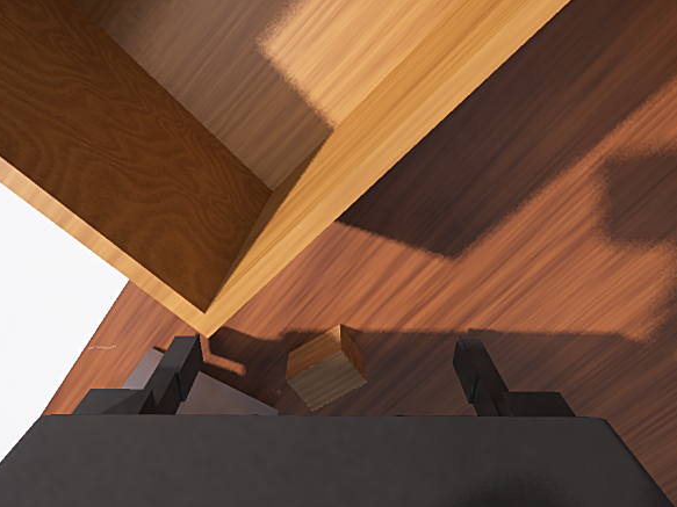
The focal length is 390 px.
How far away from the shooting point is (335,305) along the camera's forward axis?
0.146 meters

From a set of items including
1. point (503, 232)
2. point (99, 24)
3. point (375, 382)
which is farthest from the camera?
point (375, 382)

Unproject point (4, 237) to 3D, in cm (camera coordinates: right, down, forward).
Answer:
(-11.2, -0.5, 13.3)

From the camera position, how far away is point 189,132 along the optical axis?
0.105 m

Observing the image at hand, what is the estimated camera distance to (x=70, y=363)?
0.153m

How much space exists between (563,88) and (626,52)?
0.019m

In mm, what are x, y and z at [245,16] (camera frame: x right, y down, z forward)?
(-25, -64, 108)

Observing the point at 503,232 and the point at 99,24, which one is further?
the point at 503,232

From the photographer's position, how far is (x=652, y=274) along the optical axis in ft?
0.473

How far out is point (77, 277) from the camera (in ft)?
0.458

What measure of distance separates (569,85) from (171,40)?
0.117m

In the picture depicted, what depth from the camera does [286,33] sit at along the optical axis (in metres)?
0.110

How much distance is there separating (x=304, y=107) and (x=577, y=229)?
0.334ft

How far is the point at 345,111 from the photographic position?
0.118 metres

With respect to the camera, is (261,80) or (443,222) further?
(443,222)

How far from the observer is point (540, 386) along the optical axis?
0.535 feet

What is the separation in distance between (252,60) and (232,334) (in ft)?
0.312
